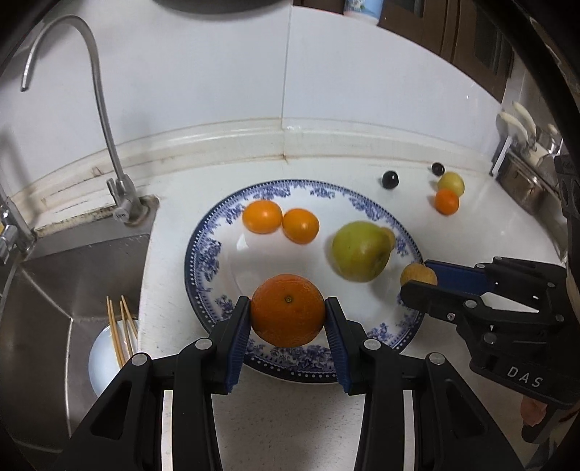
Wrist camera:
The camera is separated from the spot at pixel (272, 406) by 0.115 metres.
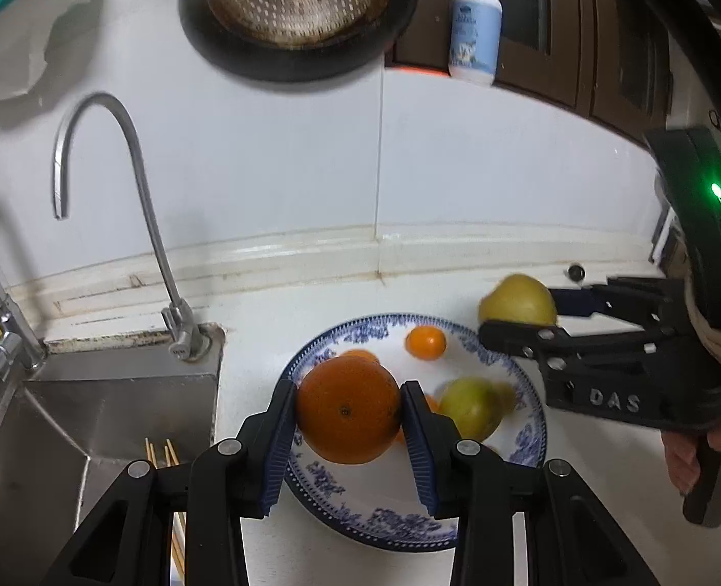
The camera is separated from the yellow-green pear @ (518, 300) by 0.156 metres.
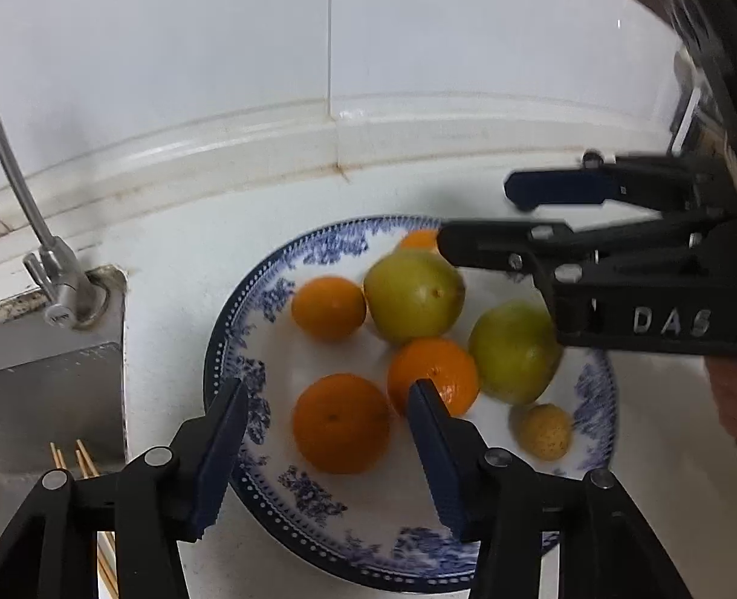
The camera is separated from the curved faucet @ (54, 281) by 0.169 metres.
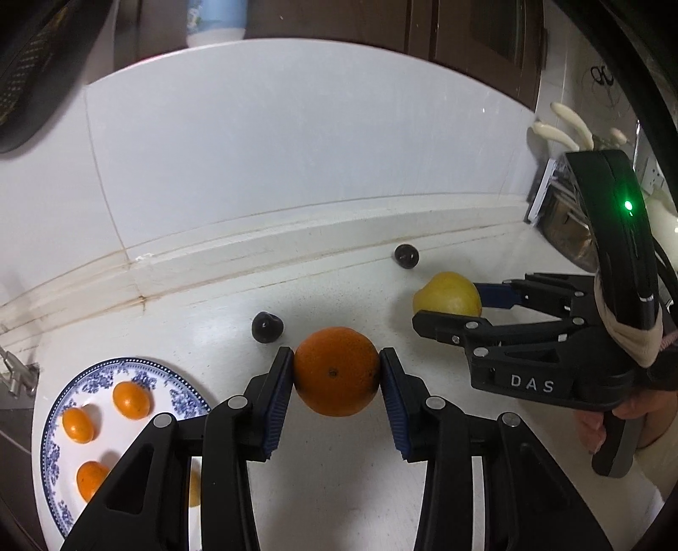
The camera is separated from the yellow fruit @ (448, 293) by 0.166 metres.
